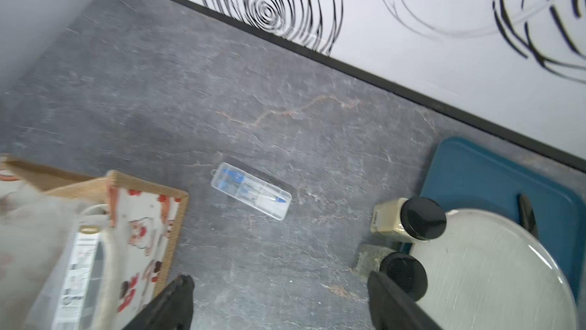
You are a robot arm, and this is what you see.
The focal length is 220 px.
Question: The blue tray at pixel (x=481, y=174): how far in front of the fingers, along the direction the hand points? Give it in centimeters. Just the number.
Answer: 23.9

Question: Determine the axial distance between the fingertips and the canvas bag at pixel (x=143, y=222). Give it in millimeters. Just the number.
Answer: 132

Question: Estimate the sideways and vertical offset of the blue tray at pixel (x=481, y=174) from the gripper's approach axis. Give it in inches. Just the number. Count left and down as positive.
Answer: (-12.4, 3.4)

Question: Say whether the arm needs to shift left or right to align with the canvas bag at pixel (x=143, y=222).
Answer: left

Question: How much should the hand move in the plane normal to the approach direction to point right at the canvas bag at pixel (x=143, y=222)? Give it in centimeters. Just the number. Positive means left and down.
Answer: (16.0, 8.5)

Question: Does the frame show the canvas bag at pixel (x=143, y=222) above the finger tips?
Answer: yes

